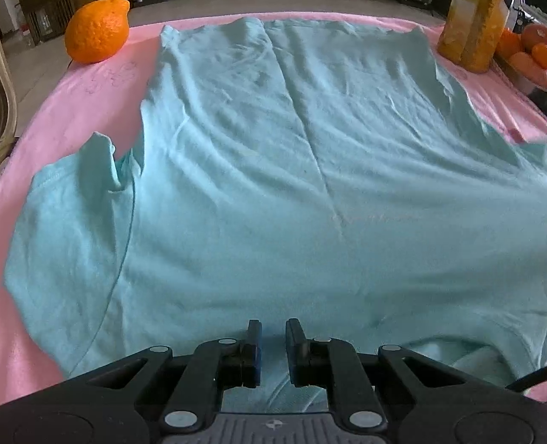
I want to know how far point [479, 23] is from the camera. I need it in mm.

About 295mm.

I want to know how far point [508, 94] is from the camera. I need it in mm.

About 324mm.

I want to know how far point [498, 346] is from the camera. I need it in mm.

About 144mm.

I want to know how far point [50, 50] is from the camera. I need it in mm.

About 1420mm.

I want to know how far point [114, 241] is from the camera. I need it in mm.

About 184mm.

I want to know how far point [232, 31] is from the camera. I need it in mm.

About 374mm.

